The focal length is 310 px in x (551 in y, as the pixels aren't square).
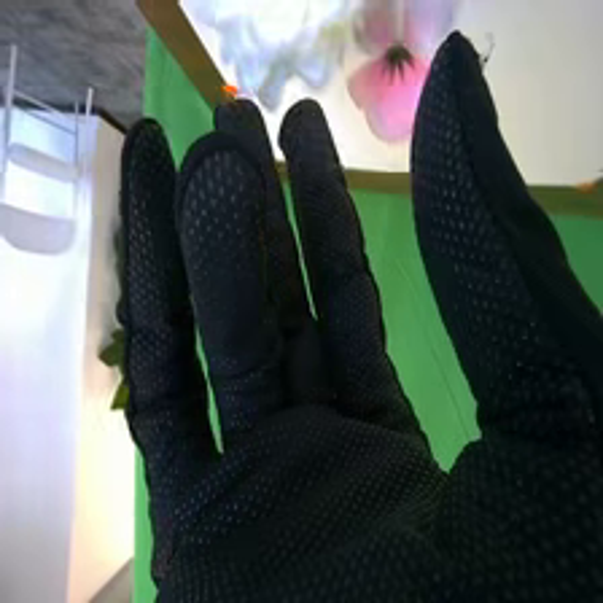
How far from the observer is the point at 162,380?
101 mm

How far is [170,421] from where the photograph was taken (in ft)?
0.334

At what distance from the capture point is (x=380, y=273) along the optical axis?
27.13 inches

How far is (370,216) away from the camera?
69.5cm

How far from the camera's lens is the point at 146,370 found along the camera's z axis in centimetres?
9.9

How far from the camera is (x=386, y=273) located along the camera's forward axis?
2.251ft

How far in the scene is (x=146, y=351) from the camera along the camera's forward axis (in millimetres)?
99

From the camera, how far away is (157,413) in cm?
10.1
